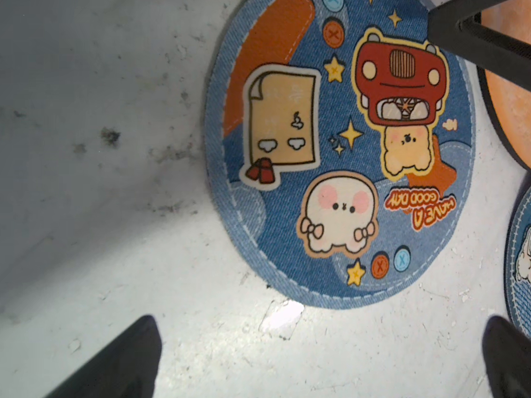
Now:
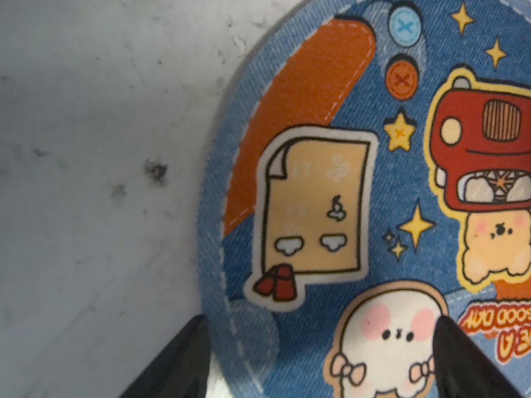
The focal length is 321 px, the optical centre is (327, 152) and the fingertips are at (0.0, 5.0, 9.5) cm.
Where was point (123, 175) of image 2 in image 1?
[83, 137]
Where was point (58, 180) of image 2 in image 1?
[32, 136]
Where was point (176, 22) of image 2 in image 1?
[134, 30]
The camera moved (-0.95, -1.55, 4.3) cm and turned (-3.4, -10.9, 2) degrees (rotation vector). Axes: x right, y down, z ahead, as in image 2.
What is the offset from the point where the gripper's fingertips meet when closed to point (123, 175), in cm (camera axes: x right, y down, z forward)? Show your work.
Same point in image 1: (83, 137)
Lens distortion: small
With the camera's turn undone = (83, 137) rotated by (3.4, 10.9, -2) degrees = (167, 127)
Shift in y = 127 - 175 = -48 px
Pixels from centre = 127 - 152 = -25 px
Depth = (focal length * move down - pixels from centre * move ahead) / shift = (321 * (-1.55) - (-25) * 4.3) / (-48) = (-497.55 - (-107.5)) / (-48) = -390.05 / (-48) = 8.1 cm
Right of the camera = (x - centre x) * depth / focal length = (123 - 327) * 8.1 / 321 = -5.1 cm
Down from the camera = (y - centre y) * depth / focal length = (175 - 152) * 8.1 / 321 = 0.6 cm
From the fingertips = (right, down, depth) - fingertips = (-5.1, 0.6, 8.1) - (0.0, 5.0, 9.5) = (-5.1, -4.4, -1.4) cm
Between the fingers? no
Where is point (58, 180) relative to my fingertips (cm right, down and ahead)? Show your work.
Same point in image 1: (32, 136)
Lens distortion: small
With the camera's turn undone = (32, 136) rotated by (3.4, 10.9, -2) degrees = (128, 128)
Shift in x = 128 - 58 = 70 px
Pixels from centre = 128 - 327 = -199 px
Depth = (focal length * move right - pixels from centre * move ahead) / shift = (321 * (-0.95) - (-199) * 4.3) / 70 = (-304.95 - (-855.7)) / 70 = 550.75 / 70 = 7.9 cm
Right of the camera = (x - centre x) * depth / focal length = (58 - 327) * 7.9 / 321 = -6.6 cm
Down from the camera = (y - centre y) * depth / focal length = (180 - 152) * 7.9 / 321 = 0.7 cm
From the fingertips = (right, down, depth) - fingertips = (-6.6, 0.7, 7.9) - (0.0, 5.0, 9.5) = (-6.6, -4.3, -1.6) cm
Between the fingers? no
